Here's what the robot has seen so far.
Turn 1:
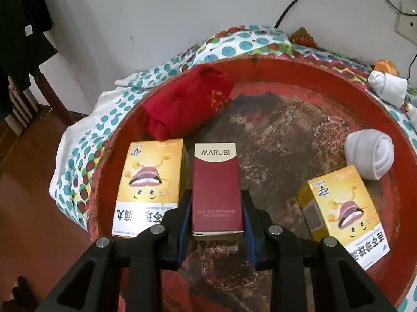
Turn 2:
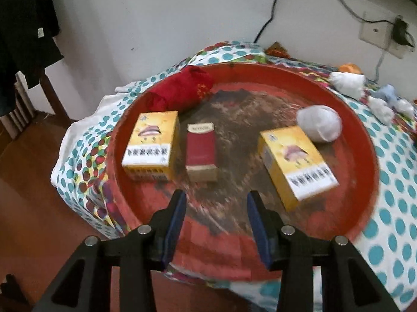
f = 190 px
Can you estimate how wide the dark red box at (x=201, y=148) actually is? 2.9 cm
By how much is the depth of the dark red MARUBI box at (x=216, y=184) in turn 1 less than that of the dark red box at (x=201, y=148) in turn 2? 7.9 cm
